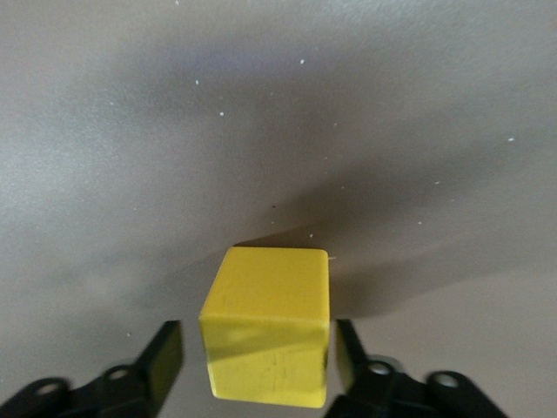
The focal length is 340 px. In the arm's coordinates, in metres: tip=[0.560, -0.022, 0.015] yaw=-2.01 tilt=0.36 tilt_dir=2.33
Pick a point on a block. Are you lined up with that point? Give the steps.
Block: at (264, 318)
Spot straight below the gripper: (258, 333)
Error right in the image: about 0.006 m
Error up in the image: about 0.025 m
Image right, in the arm's axes = (cos(yaw), sin(yaw)) = (cos(-2.01), sin(-2.01)) = (-0.425, -0.905)
Image up, in the arm's axes = (-sin(yaw), cos(yaw)) = (0.905, -0.425)
Move = error right * image right + error up * image up = 0.006 * (-0.425, -0.905) + 0.025 * (0.905, -0.425) = (0.020, -0.016) m
New position = tip + move = (0.560, -0.022) + (0.020, -0.016) = (0.580, -0.038) m
Distance to move = sqrt(0.020^2 + (-0.016)^2) = 0.026 m
Lined up (within 0.02 m)? 0.026 >= 0.02, so no
